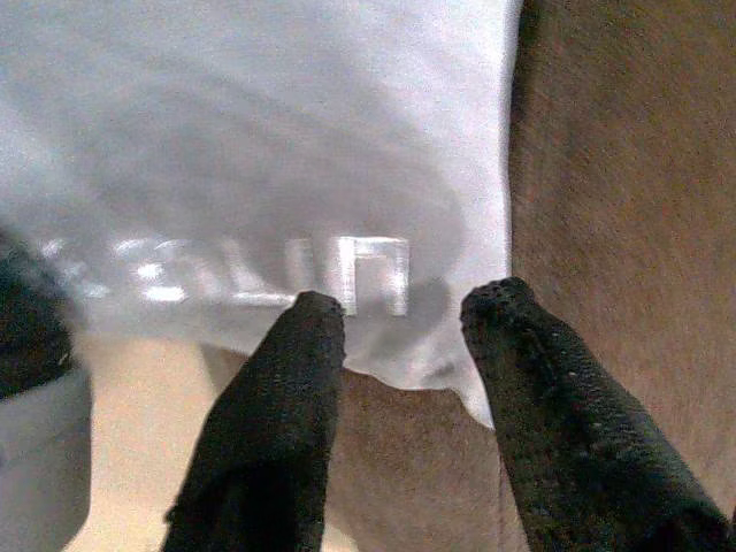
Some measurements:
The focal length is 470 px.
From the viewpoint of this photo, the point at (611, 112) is 152 mm away.
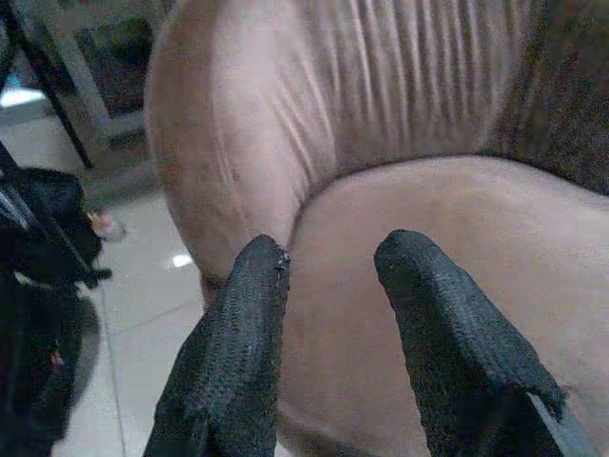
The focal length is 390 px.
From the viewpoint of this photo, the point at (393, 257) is 94 mm away.
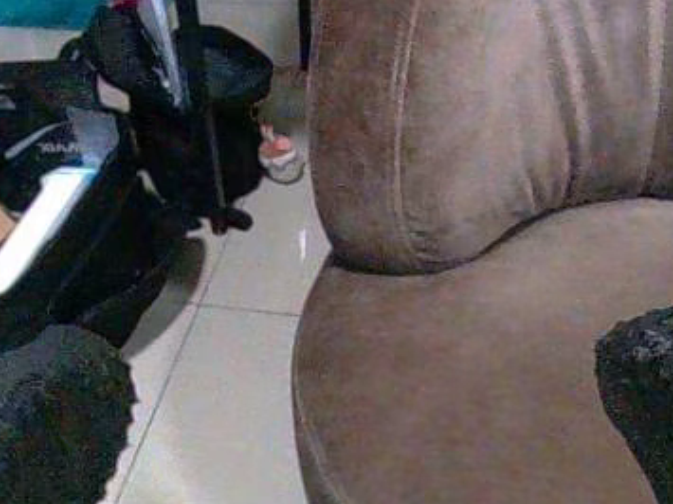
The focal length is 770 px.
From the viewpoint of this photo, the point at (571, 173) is 707 mm away.
